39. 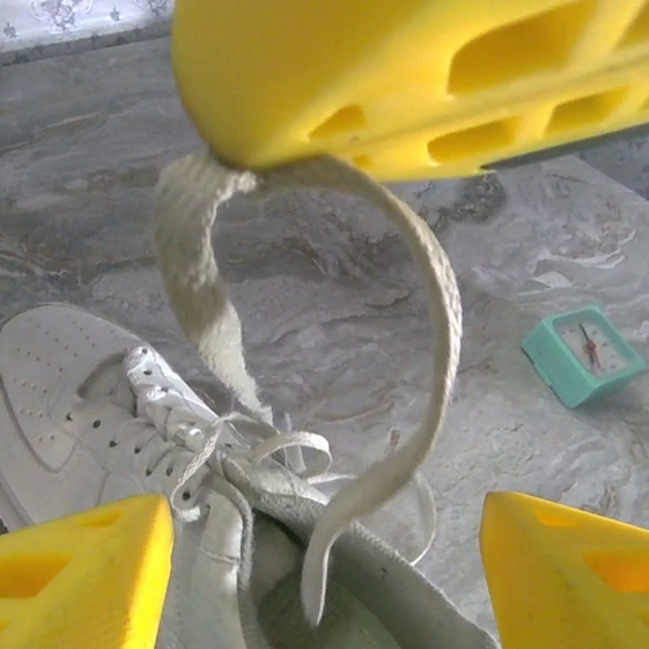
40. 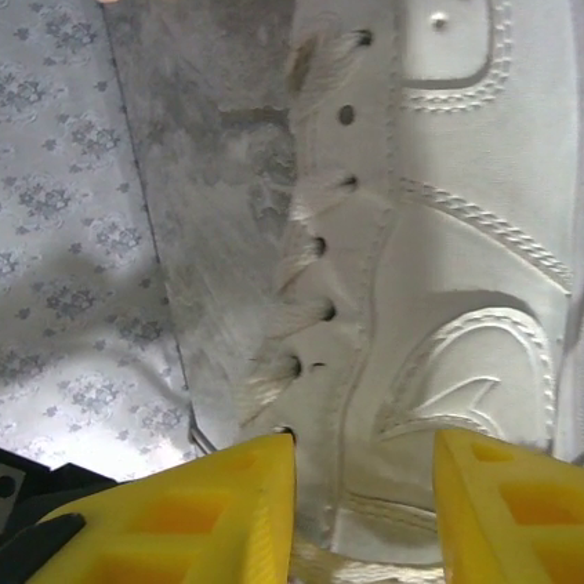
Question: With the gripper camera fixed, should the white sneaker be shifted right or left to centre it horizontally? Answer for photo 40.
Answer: left

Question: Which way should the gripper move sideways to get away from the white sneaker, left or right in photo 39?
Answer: right

